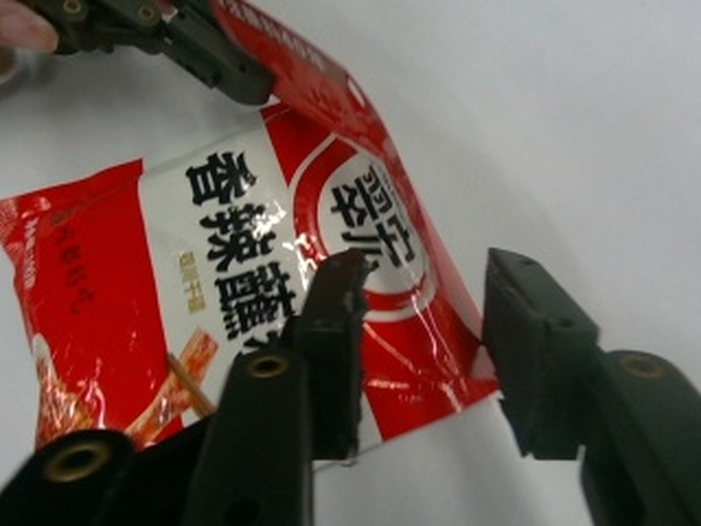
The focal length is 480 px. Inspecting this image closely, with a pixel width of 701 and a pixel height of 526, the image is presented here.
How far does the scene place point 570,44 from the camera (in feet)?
0.64

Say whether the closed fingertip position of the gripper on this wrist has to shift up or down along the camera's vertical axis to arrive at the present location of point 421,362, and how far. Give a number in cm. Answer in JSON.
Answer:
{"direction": "down", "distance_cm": 2.4}

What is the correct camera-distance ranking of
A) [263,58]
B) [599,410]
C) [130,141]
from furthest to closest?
[130,141] > [263,58] > [599,410]

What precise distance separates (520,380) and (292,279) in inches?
4.31

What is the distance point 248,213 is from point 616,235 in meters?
0.14

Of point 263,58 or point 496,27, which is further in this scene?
point 496,27

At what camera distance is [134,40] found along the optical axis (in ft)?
0.57

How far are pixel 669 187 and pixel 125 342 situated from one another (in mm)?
200

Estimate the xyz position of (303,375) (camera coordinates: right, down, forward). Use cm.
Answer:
(-0.7, 1.7, 7.2)

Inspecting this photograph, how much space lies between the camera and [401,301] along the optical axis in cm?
16.2

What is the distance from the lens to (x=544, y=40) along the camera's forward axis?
0.20 m

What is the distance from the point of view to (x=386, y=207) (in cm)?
17.8

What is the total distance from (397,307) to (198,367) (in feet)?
0.23

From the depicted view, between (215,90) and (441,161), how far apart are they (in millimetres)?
118

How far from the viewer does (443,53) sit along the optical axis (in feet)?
0.69

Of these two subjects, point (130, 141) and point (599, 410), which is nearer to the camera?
point (599, 410)

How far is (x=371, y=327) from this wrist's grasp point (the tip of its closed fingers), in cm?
5.3

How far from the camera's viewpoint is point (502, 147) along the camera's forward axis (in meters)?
0.18

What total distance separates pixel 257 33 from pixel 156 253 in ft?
0.29

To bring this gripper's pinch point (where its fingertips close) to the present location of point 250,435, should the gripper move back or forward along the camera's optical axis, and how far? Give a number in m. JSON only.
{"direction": "back", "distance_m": 0.051}

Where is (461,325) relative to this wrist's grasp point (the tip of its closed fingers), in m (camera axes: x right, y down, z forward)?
(0.019, 0.012, 0.041)

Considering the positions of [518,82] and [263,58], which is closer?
[263,58]

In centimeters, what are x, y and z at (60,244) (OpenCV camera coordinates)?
(-11.4, -0.7, 19.5)

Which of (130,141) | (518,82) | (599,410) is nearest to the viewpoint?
(599,410)

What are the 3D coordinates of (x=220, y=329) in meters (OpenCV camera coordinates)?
(-0.045, 0.023, 0.170)

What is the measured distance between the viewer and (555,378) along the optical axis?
0.07 metres

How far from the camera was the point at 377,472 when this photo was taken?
0.490ft
